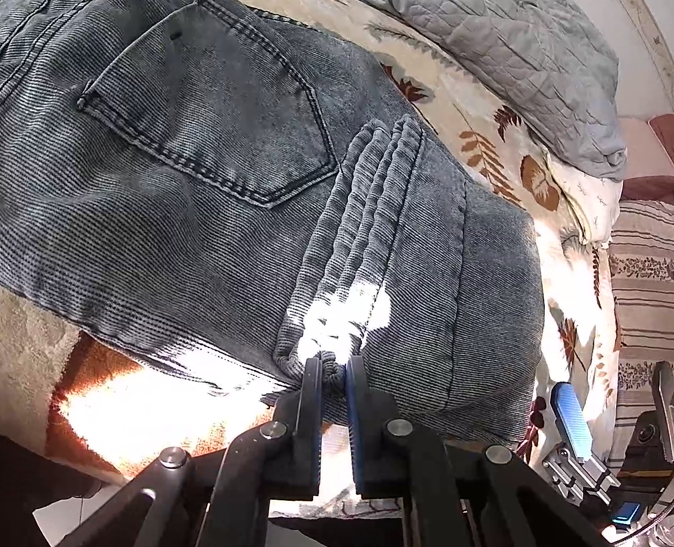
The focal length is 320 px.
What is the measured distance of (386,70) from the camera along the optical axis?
11.03 inches

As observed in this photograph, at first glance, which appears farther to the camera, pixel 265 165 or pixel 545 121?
pixel 545 121

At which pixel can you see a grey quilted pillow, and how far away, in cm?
(488, 28), 34.1 cm

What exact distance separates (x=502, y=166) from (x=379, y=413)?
1.265 feet

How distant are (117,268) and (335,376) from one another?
86mm

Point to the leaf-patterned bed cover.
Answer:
(4,322)

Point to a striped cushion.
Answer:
(661, 301)

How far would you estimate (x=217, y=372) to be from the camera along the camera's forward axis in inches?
3.79

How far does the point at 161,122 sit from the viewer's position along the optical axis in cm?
10.7

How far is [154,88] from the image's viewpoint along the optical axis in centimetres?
10.1

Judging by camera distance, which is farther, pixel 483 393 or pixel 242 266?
pixel 483 393

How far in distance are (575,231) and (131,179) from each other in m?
0.61

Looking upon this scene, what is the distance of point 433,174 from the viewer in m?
0.19

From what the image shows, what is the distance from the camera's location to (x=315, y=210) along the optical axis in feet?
0.50

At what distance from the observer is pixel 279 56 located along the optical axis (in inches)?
6.28

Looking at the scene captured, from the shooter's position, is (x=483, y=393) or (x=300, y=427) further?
(x=483, y=393)

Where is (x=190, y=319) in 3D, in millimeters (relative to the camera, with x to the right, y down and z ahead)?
(-46, 14, 93)

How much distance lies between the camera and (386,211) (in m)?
0.16

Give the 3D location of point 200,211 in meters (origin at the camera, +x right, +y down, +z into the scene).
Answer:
(-0.052, -0.024, 0.115)

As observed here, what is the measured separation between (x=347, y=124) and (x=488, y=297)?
13.9cm
